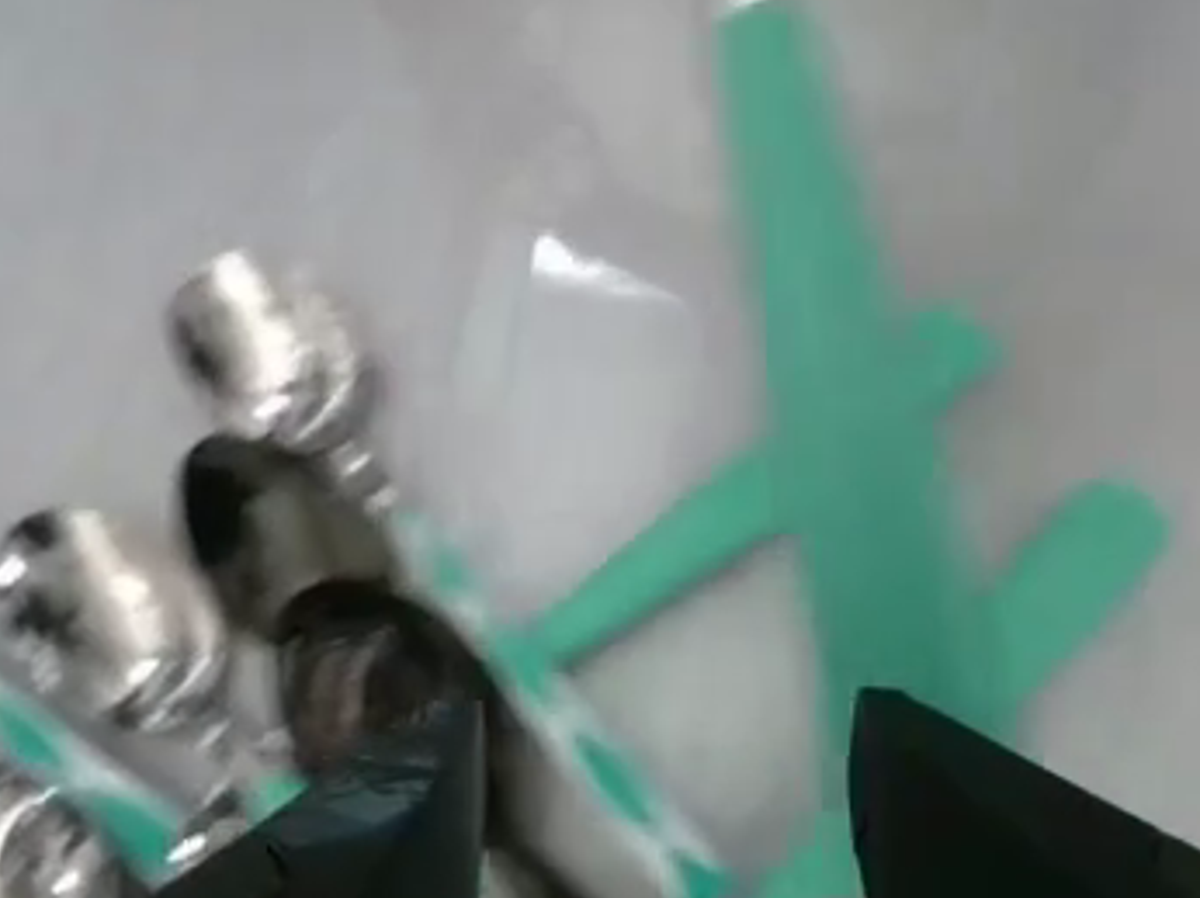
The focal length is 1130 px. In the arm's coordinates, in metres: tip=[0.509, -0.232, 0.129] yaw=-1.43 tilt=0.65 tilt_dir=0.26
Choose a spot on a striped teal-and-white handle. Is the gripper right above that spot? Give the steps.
Striped teal-and-white handle: pixel (664, 840)
Where the gripper would land: (664, 825)
Gap right in the image ≈ 0.001 m
Gap up in the image ≈ -0.003 m
Image right, in the arm's axes = (cos(yaw), sin(yaw)) = (cos(-1.43), sin(-1.43)) = (0.140, -0.990)
Image up, in the arm's axes = (-sin(yaw), cos(yaw)) = (0.990, 0.140)
Move = gap right × image right + gap up × image up = 0.001 × (0.140, -0.990) + (-0.003) × (0.990, 0.140) = (-0.003, -0.001) m
Goal = tip + move = (0.509, -0.232) + (-0.003, -0.001) = (0.506, -0.233) m
Distance to move = √((-0.003)² + (-0.001)²) = 0.003 m
Lined up (within 0.02 m)? 0.003 < 0.02, so yes
